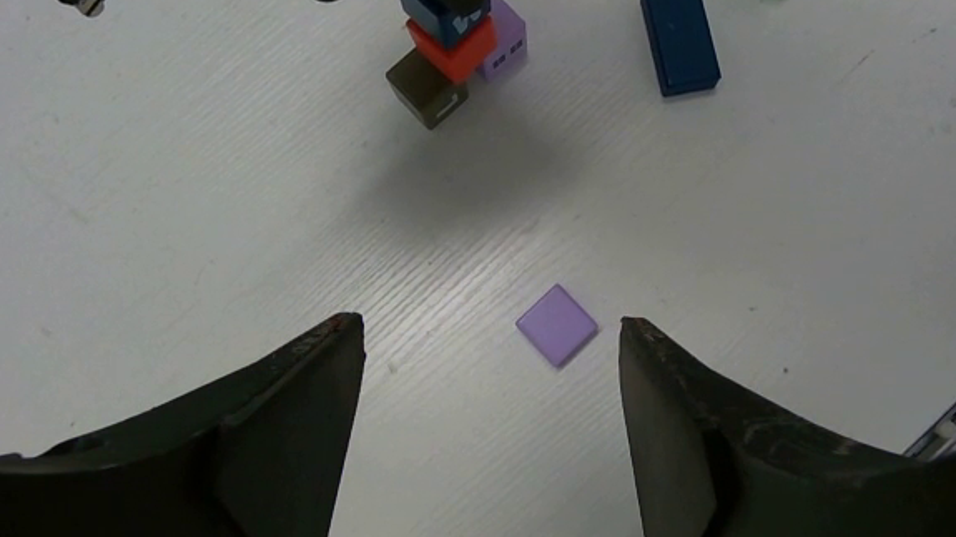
If the wrist rolled 180 degrees so the camera is upside down, would the blue block seen at (674, 9) show up to the right or left of the dark grey block seen at (426, 92)? Answer: left
Which is safer from a crop that removes the bottom part of the photo, the blue block seen at (674, 9) or the dark grey block seen at (426, 92)? Answer: the blue block
Which sideways nudge to the dark grey block seen at (426, 92) is the risky one with the blue block seen at (674, 9) nearby, left or right from the camera's view? Answer: right
